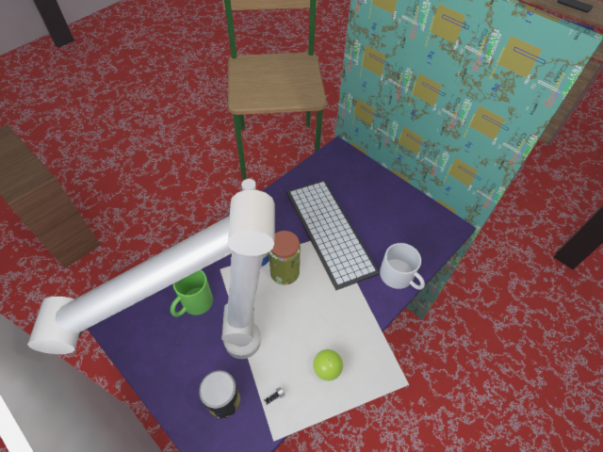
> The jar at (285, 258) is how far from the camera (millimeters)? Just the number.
1009
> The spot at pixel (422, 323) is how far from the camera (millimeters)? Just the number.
1774
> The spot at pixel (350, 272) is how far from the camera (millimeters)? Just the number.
1128
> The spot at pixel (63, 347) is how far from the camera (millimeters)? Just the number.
677
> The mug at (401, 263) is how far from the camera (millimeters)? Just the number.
1161
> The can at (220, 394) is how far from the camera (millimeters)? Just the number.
852
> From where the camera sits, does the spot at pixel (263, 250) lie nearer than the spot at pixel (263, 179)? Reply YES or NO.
YES.
